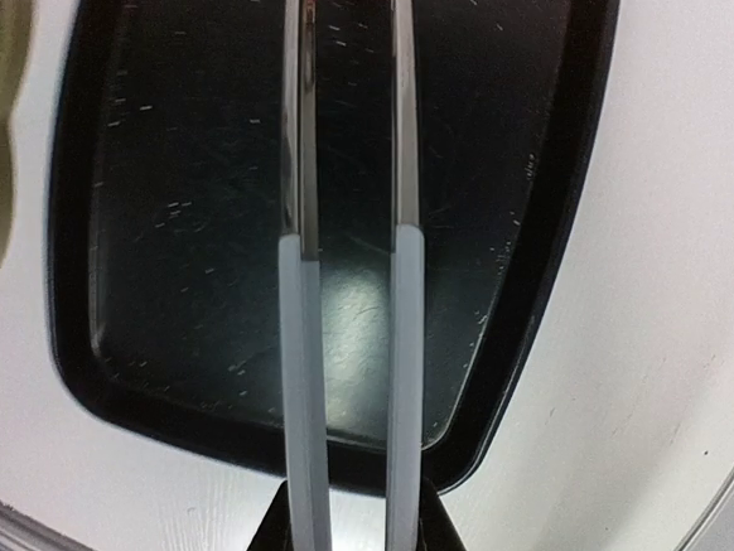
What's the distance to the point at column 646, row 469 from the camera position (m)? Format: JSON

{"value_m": 0.229}

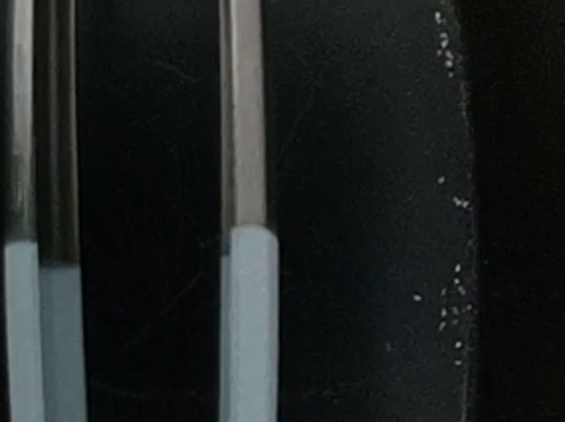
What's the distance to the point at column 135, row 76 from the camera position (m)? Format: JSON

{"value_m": 0.103}

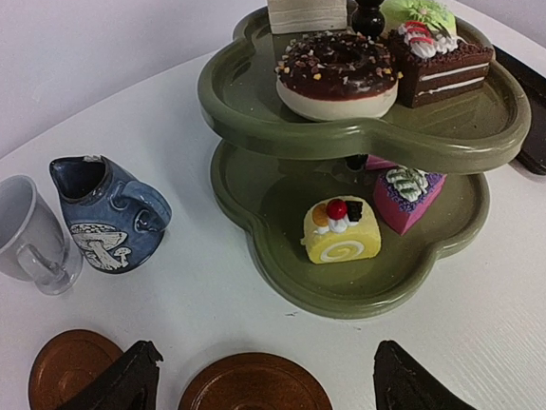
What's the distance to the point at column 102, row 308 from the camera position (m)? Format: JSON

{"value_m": 0.253}

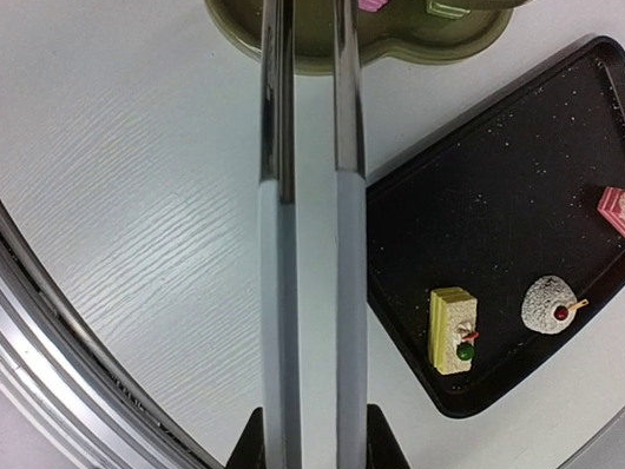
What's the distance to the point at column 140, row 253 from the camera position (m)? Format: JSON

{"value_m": 0.282}

